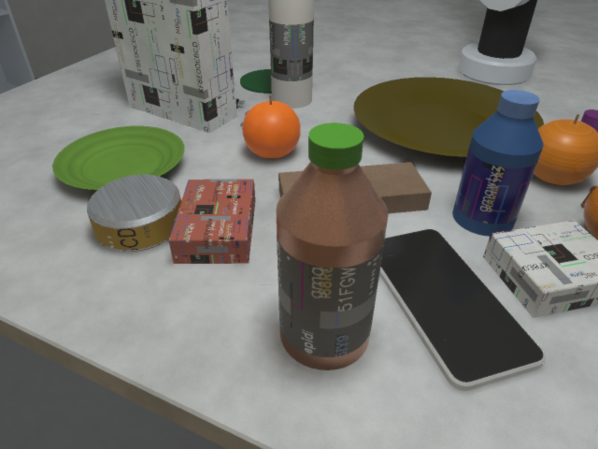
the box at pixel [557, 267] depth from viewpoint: 372 mm
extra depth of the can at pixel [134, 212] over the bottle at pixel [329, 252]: 155 mm
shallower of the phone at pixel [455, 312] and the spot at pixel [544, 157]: the phone at pixel [455, 312]
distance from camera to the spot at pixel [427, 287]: 383 mm
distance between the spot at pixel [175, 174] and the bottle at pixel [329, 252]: 323 mm
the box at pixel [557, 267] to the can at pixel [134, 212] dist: 358 mm
